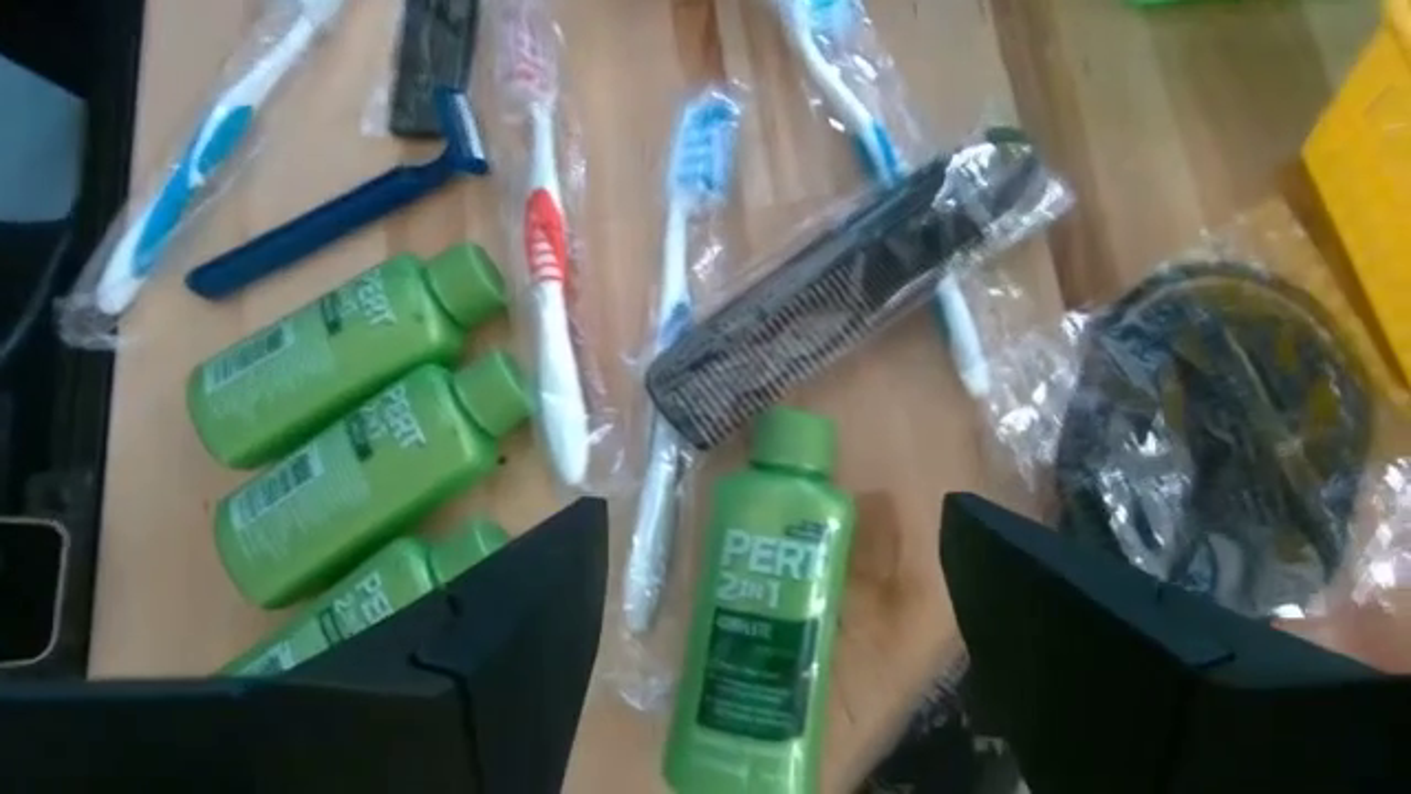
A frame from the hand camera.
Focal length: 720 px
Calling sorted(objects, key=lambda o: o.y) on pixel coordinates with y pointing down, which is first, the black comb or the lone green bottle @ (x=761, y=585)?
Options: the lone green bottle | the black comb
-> the black comb
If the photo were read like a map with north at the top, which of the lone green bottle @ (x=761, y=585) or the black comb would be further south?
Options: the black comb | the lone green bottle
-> the lone green bottle
